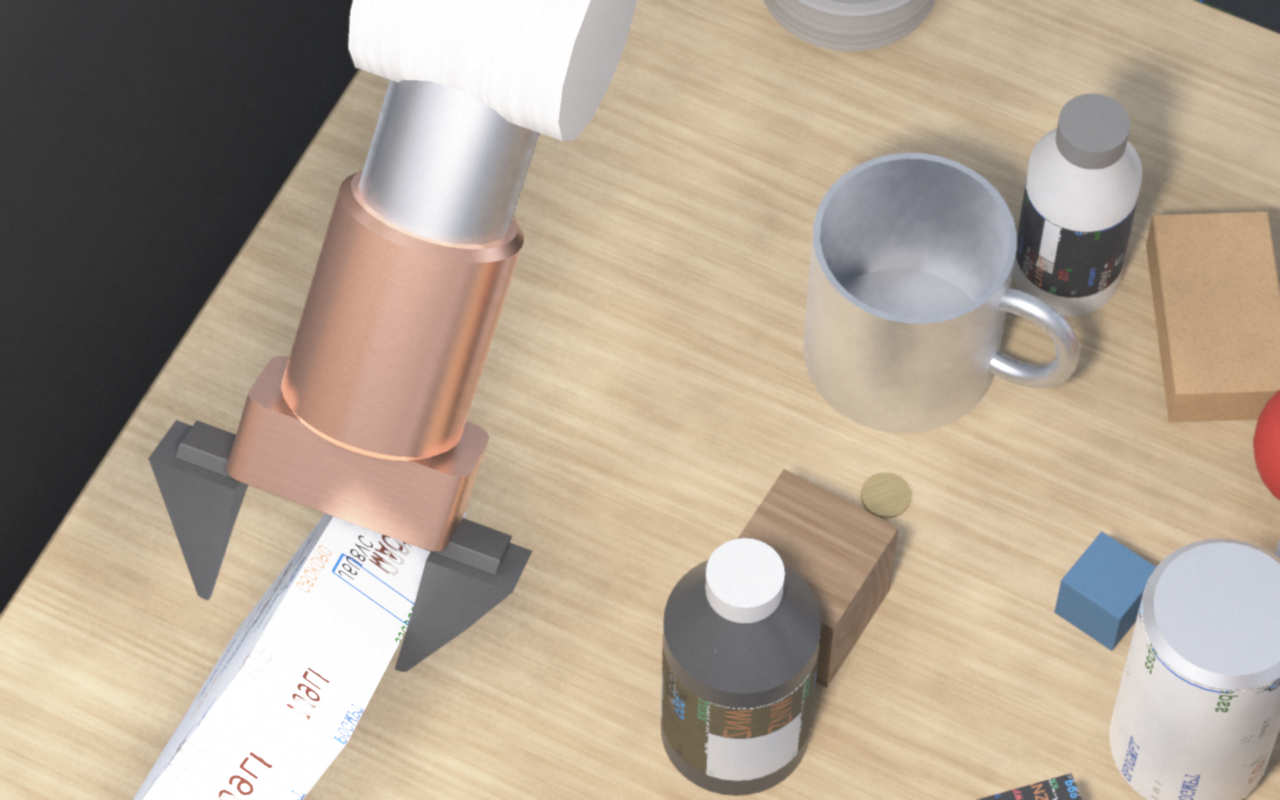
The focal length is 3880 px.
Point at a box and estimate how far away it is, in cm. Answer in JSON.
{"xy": [295, 671], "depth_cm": 121.5}
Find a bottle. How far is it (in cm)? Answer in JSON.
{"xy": [1078, 207], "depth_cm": 163.9}
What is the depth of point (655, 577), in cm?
164.1
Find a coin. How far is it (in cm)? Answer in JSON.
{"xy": [886, 495], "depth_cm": 166.0}
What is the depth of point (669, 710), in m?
1.56
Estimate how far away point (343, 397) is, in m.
1.22
